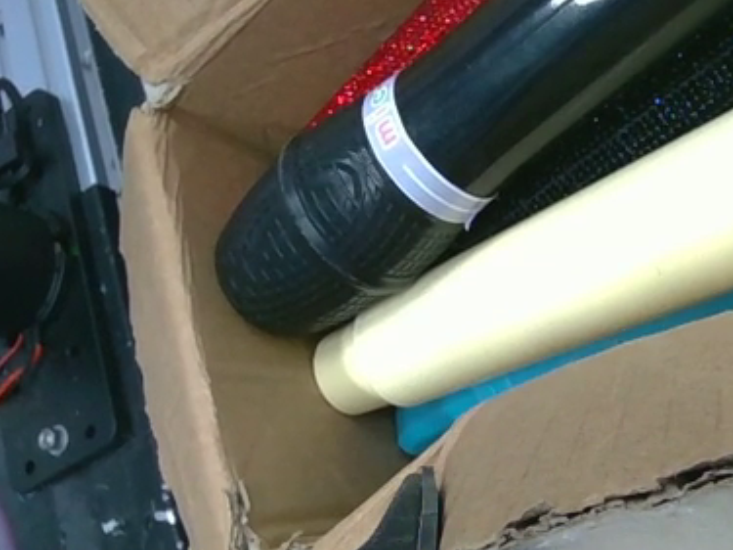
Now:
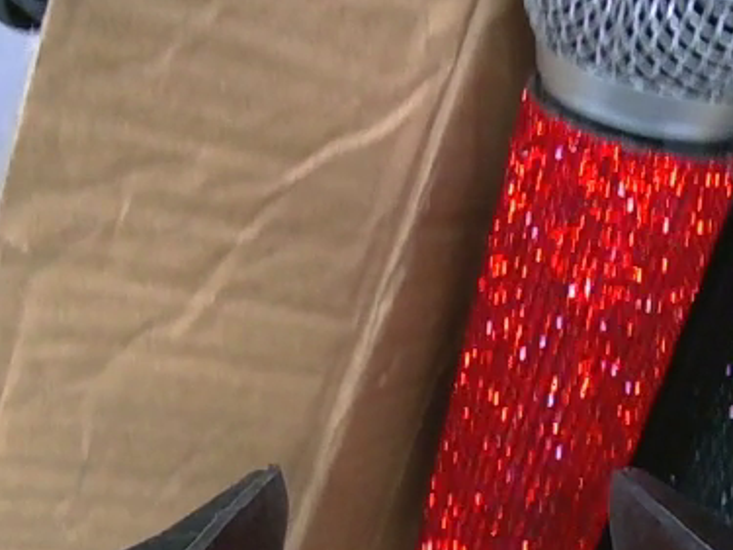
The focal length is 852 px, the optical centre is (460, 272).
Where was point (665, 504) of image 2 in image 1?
on the gripper
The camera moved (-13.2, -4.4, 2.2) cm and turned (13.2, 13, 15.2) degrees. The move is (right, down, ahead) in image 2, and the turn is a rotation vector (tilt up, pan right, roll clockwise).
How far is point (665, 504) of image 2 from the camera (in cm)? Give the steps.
Same point in image 1: it moves with the camera, so can't triangulate
Estimated depth ~ 11.7 cm
